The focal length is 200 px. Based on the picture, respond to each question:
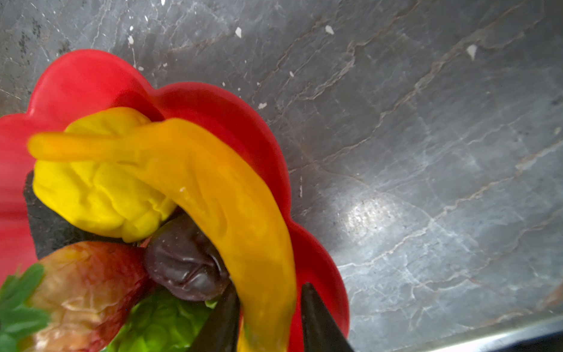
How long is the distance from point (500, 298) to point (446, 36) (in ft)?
0.502

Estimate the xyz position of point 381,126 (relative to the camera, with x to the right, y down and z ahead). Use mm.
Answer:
(63, -29, 131)

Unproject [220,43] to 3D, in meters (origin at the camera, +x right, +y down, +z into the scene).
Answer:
(-0.043, -0.086, 0.138)

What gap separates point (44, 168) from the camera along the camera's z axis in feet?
0.284

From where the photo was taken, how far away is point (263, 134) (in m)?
0.090

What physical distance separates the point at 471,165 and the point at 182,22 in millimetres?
208

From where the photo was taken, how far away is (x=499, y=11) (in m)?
0.115

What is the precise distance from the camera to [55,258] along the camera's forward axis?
87mm

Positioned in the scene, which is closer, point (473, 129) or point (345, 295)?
point (345, 295)

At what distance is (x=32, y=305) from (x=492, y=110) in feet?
0.784

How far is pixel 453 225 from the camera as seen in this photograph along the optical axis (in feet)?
0.436

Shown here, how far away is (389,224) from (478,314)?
0.077m

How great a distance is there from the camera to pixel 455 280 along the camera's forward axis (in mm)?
137

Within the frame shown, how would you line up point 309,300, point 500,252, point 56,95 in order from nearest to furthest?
point 309,300
point 56,95
point 500,252

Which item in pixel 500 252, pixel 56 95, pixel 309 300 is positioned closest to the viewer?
pixel 309 300

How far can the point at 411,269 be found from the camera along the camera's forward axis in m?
0.140

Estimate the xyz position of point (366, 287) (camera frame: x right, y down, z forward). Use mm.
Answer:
(60, 74, 147)

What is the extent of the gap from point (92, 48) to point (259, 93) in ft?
0.466

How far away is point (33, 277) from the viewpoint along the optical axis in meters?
0.079

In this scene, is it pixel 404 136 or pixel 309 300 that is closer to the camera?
pixel 309 300

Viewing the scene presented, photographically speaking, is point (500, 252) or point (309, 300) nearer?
point (309, 300)

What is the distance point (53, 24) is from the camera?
0.508 ft

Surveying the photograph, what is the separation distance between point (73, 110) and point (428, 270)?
0.245 meters
